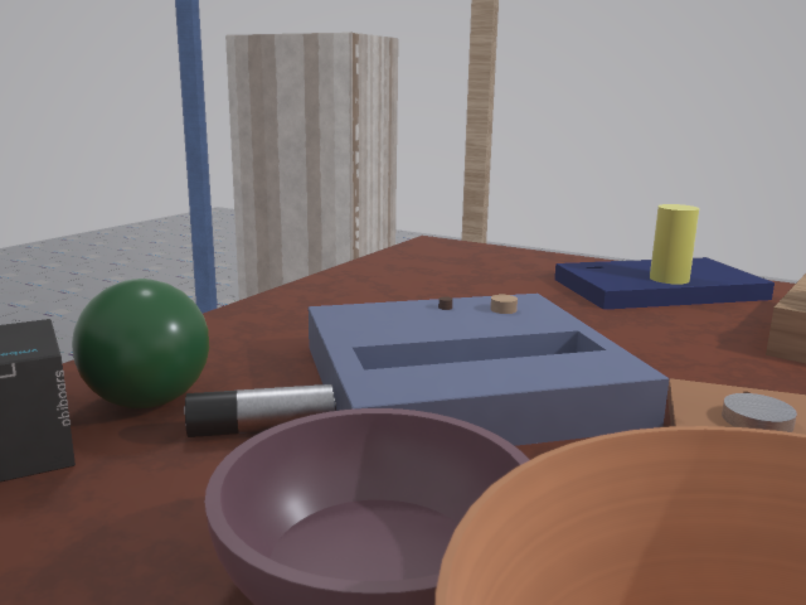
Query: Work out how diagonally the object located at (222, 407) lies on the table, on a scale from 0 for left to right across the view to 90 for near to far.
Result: Approximately 11 degrees
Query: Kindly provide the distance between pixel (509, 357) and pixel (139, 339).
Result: Approximately 20 cm
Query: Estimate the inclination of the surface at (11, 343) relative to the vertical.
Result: Approximately 90 degrees
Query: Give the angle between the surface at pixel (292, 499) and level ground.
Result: Approximately 52 degrees
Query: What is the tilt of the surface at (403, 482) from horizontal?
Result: Approximately 51 degrees
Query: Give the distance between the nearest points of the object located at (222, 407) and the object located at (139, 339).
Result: Approximately 1 cm
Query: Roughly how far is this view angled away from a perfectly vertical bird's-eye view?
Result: Approximately 73 degrees
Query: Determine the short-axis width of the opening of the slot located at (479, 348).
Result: Approximately 3 cm
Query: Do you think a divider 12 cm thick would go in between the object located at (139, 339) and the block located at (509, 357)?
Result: No
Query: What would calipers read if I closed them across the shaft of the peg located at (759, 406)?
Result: Approximately 3 cm
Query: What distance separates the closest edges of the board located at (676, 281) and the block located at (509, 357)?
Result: Approximately 8 cm
